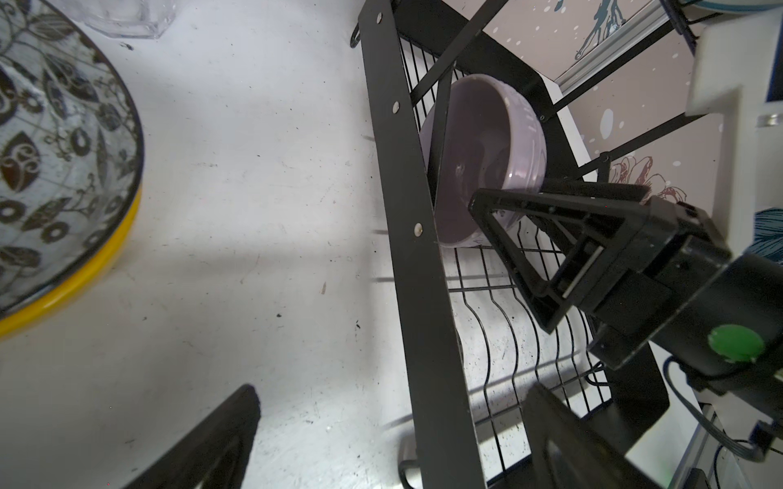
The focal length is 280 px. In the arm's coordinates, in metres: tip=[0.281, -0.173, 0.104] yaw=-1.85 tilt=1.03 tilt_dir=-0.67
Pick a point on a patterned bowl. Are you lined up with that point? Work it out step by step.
Patterned bowl: at (71, 143)
Going straight down, the gripper lands at: (303, 392)
Offset right in the image ~ -0.118 m
Offset up in the image ~ 0.086 m
Image right, in the arm's axes = (cos(yaw), sin(yaw)) = (cos(-1.85), sin(-1.85)) = (-0.276, -0.961)
Image up, in the arm's axes = (-sin(yaw), cos(yaw)) = (0.961, -0.276)
Move = offset right * image right + offset up * image up = -0.118 * (-0.276, -0.961) + 0.086 * (0.961, -0.276) = (0.115, 0.090) m
Goal = tip + move = (0.281, -0.173) + (0.115, 0.090) = (0.396, -0.083) m
Distance to move = sqrt(0.115**2 + 0.090**2) = 0.146 m
Lined up (within 0.02 m)? 0.146 >= 0.02, so no
